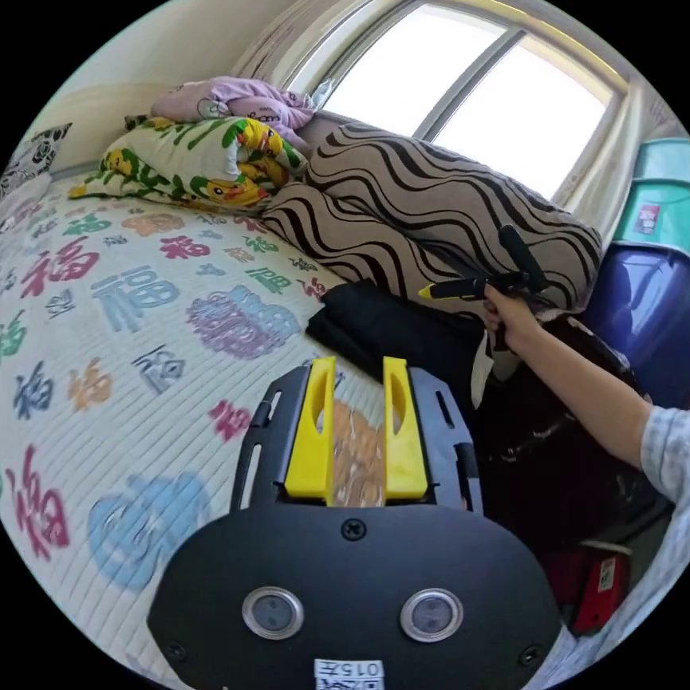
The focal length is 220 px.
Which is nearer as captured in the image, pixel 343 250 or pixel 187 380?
pixel 187 380

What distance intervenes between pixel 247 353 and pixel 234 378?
0.150 ft

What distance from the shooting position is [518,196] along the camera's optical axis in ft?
1.353

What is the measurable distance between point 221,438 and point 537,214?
79.7 cm

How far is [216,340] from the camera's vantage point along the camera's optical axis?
0.908 feet

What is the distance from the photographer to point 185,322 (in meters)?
0.269

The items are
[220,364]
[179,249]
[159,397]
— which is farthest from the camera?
[179,249]

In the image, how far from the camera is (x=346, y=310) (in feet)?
1.447

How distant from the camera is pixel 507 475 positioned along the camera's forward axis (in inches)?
13.68

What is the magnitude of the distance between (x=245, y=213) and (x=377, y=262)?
50.8cm

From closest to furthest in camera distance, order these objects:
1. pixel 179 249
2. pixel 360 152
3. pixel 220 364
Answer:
pixel 220 364, pixel 179 249, pixel 360 152

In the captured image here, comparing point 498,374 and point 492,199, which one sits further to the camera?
point 498,374

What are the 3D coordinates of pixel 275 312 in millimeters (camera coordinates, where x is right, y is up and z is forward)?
(-122, 58, 384)

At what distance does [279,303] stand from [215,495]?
33.1cm

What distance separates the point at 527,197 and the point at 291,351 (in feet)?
2.341

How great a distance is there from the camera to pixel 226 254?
1.461ft

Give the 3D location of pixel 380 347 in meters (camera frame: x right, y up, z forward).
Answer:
(0.066, -0.004, 0.410)

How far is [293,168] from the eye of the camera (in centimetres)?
69.5

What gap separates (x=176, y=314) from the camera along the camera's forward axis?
0.884 ft

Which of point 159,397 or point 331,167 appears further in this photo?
point 331,167

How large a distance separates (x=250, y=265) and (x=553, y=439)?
0.734 meters

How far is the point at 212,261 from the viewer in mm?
404

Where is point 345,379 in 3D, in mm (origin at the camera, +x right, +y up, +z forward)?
(1, -53, 344)
